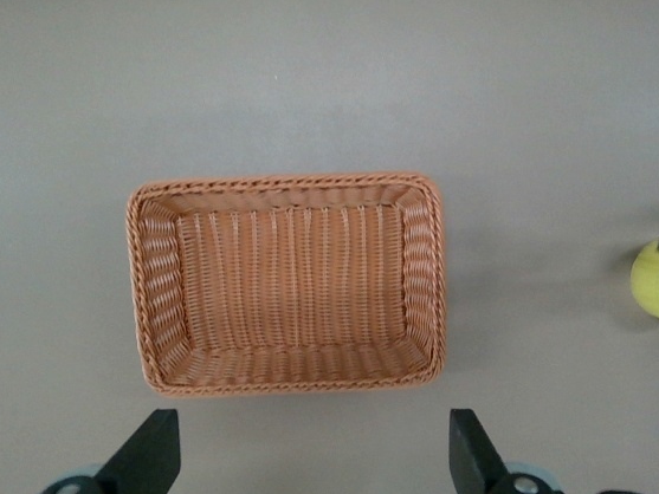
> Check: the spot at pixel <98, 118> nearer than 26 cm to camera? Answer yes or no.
no
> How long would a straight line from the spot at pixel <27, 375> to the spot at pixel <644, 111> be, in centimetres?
Straight line: 83.2 cm.
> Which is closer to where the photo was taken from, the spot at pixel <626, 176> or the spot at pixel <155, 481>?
I'd say the spot at pixel <155, 481>.
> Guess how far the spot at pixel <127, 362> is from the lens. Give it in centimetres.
Looks like 58.0 cm.
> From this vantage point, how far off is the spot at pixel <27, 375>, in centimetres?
I'd estimate 58.2 cm.
